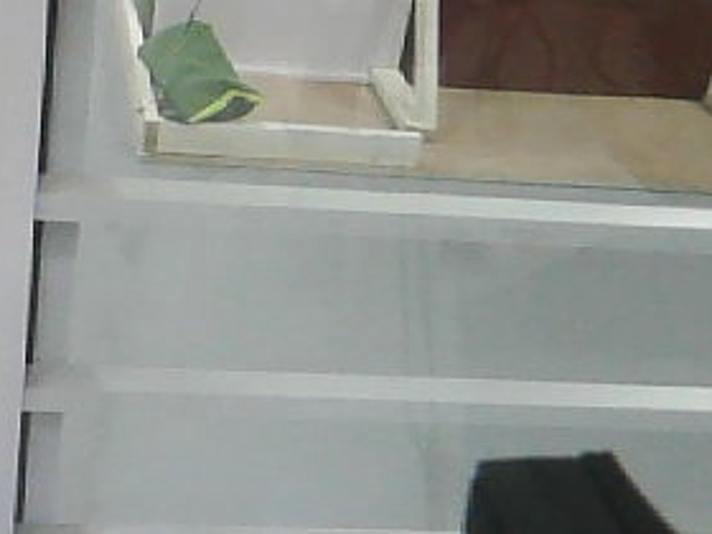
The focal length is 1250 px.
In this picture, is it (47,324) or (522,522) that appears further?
(47,324)

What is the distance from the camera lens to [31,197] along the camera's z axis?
34.6cm

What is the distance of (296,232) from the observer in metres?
0.38

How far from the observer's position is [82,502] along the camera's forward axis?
16.45 inches

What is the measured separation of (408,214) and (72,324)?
0.11 metres

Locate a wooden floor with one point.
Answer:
(614, 138)

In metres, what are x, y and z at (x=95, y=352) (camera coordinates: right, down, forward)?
(-0.082, 0.027, 0.391)

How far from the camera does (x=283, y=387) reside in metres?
0.41

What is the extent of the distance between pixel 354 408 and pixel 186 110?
0.11m

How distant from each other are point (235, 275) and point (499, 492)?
283 millimetres

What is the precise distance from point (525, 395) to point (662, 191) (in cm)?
7.9

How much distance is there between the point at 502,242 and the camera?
0.40m

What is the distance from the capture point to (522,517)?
104mm

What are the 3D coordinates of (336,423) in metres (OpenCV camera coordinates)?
(-0.006, 0.052, 0.422)

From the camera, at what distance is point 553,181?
0.40 meters

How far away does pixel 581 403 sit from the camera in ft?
1.42
